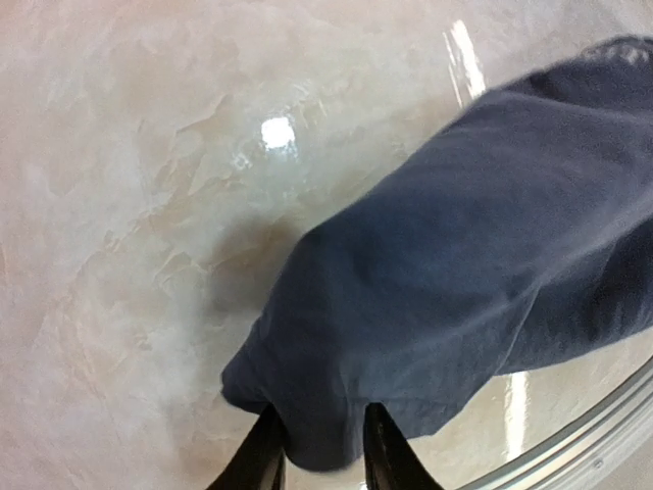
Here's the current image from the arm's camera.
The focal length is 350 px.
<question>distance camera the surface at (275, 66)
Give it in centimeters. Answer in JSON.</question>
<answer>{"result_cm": 14.0}</answer>
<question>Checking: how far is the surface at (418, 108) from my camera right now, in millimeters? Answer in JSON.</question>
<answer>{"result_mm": 152}</answer>
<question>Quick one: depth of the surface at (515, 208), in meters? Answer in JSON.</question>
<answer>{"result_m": 0.158}</answer>
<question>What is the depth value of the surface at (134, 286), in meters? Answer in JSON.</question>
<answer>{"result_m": 0.142}</answer>
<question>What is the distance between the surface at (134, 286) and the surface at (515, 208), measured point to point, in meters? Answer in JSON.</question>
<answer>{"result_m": 0.188}</answer>
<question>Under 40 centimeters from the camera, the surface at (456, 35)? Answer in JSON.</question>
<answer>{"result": true}</answer>
